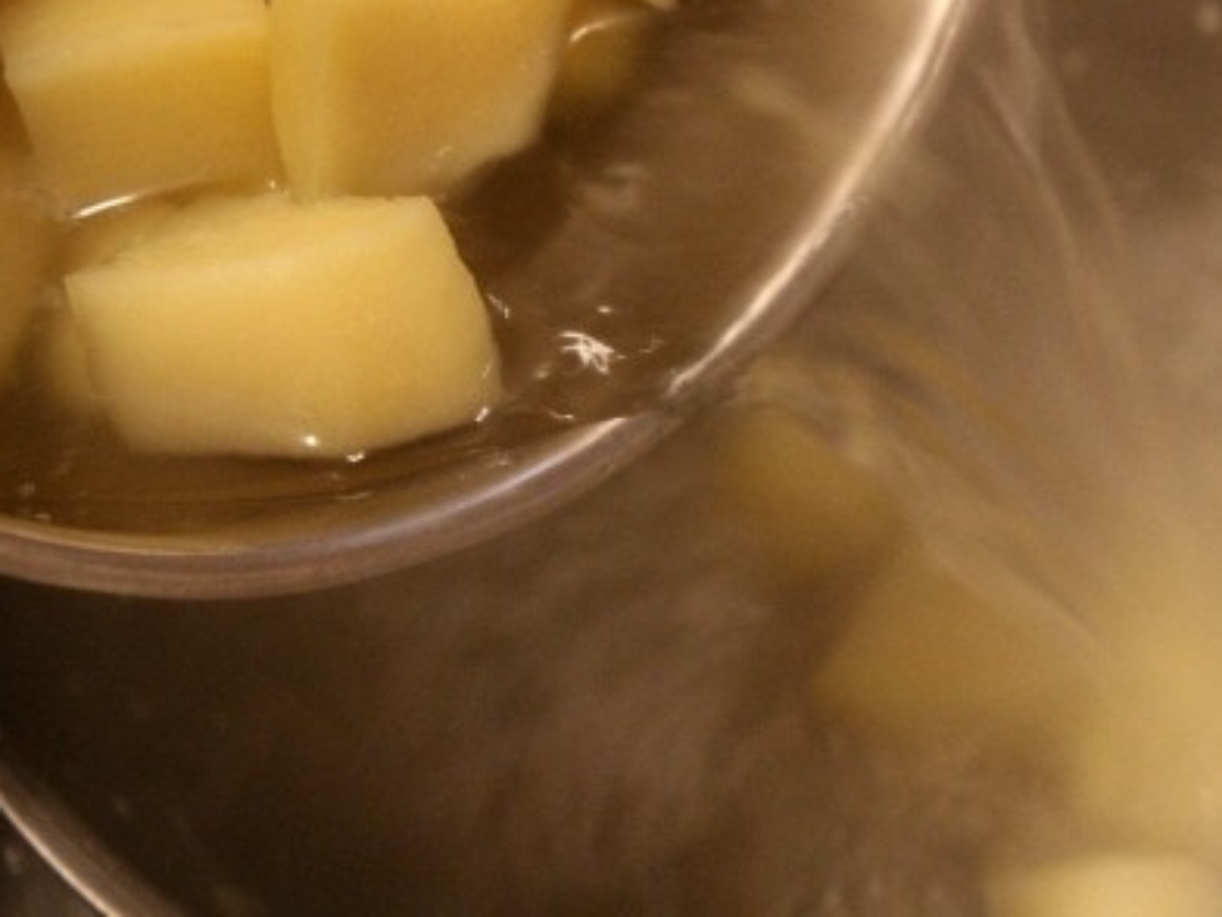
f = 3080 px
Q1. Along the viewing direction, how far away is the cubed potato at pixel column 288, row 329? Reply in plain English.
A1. The cubed potato at pixel column 288, row 329 has a depth from the camera of 334 millimetres.

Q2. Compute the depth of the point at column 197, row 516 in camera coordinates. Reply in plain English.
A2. The point at column 197, row 516 lies at roughly 348 millimetres from the camera.

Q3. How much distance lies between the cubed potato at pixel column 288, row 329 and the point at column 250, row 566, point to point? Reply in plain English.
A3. A string stretched from the cubed potato at pixel column 288, row 329 to the point at column 250, row 566 would measure 31 millimetres.

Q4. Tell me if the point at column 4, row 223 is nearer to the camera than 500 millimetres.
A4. yes

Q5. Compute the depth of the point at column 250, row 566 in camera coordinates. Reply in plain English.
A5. Looking through the camera, the point at column 250, row 566 is about 347 millimetres away.

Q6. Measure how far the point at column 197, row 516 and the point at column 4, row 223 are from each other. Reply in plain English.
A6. The 3D distance between the point at column 197, row 516 and the point at column 4, row 223 comes to 39 millimetres.

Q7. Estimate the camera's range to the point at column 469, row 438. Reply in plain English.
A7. The camera is separated from the point at column 469, row 438 by 356 millimetres.

